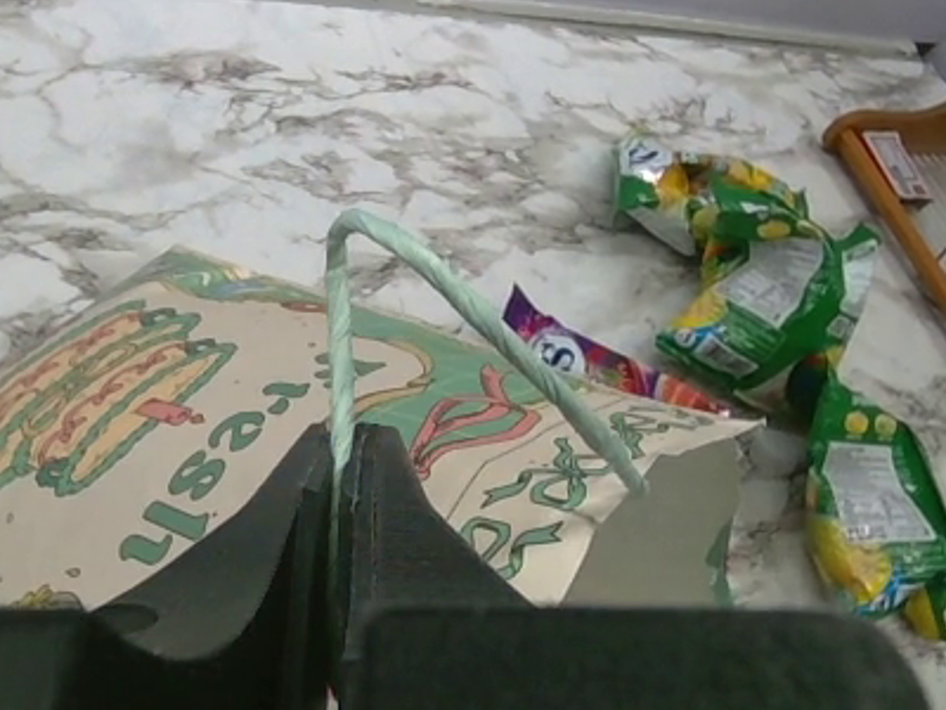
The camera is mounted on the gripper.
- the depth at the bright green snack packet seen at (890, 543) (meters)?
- Roughly 0.48 m from the viewpoint.
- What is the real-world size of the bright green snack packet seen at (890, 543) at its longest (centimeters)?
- Roughly 14 cm.
